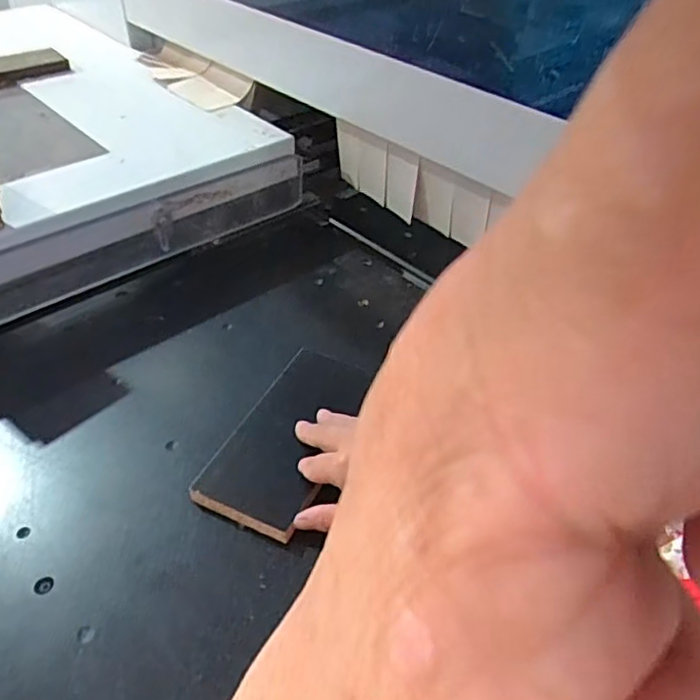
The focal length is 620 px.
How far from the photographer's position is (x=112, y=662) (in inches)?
16.14

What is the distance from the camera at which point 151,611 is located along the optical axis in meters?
0.438

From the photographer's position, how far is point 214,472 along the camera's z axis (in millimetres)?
511

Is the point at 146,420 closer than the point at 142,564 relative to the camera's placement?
No

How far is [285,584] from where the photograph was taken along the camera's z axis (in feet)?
1.510

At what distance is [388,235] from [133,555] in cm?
54.7

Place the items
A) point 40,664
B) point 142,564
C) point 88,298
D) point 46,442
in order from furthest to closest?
point 88,298, point 46,442, point 142,564, point 40,664

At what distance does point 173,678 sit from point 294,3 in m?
1.569

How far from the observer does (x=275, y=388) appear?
59.4cm

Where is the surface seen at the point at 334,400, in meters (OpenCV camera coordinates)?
(-0.015, 0.049, 0.595)

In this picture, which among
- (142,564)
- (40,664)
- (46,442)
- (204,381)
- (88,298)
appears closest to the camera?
(40,664)

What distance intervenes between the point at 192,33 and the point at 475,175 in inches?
21.17

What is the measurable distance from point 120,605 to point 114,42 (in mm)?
948

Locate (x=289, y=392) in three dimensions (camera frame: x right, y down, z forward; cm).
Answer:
(-5.8, 4.1, 59.2)

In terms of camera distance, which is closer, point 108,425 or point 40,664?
point 40,664

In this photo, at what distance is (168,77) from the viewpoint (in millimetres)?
931

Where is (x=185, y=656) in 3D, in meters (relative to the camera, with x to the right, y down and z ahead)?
(-0.111, 0.207, 0.417)

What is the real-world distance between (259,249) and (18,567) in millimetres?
483

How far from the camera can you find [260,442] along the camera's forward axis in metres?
0.547

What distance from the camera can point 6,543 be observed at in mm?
474

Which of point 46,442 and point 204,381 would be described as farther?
point 204,381

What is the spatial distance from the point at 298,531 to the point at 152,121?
0.579 metres

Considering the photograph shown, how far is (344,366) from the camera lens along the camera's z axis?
62.5 centimetres
